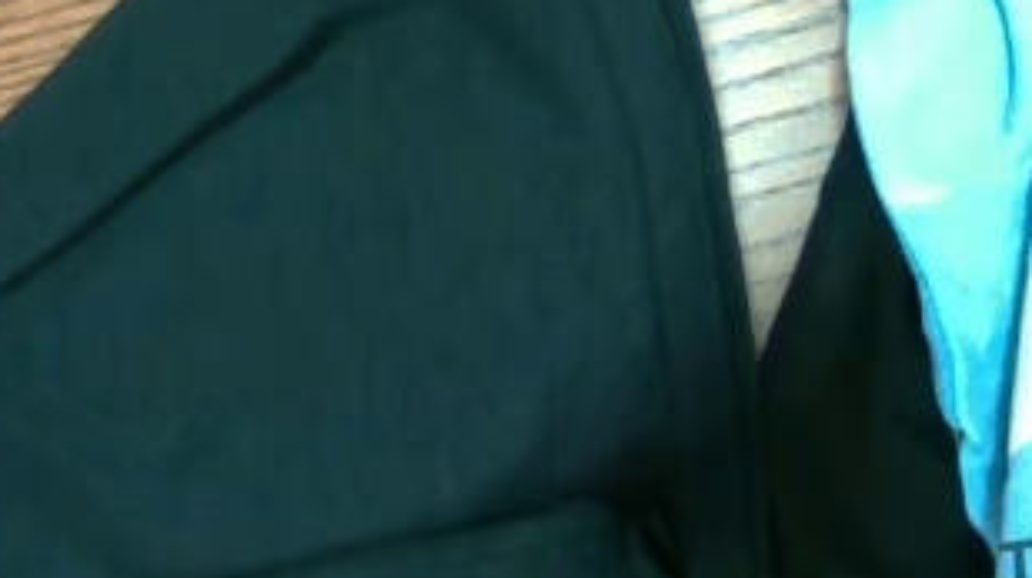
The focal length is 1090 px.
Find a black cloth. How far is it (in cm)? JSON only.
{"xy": [886, 562], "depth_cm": 26.1}
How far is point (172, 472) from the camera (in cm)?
30.8
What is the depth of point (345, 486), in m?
0.299
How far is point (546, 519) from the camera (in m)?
0.294
